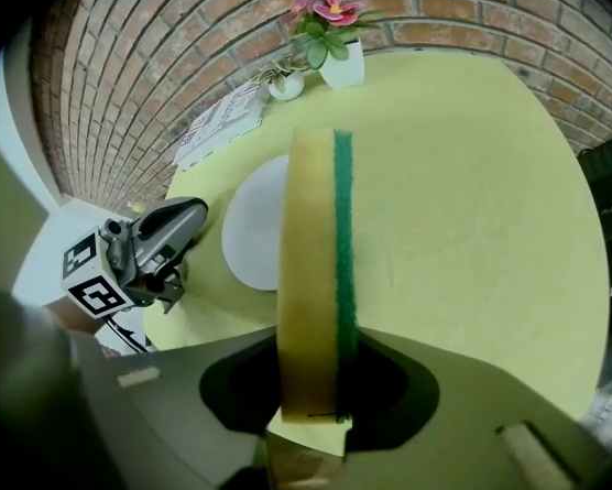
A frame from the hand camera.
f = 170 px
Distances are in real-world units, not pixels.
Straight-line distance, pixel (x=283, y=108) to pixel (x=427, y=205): 277 mm.
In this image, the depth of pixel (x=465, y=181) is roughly 106 mm.
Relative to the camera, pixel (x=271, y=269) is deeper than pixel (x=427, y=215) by 48 mm.
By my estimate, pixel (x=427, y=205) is 119 mm from the camera.
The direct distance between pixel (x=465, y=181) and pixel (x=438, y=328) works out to 131 mm.
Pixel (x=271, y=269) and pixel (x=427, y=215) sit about 153 mm from each other.
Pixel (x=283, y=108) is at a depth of 241 mm.
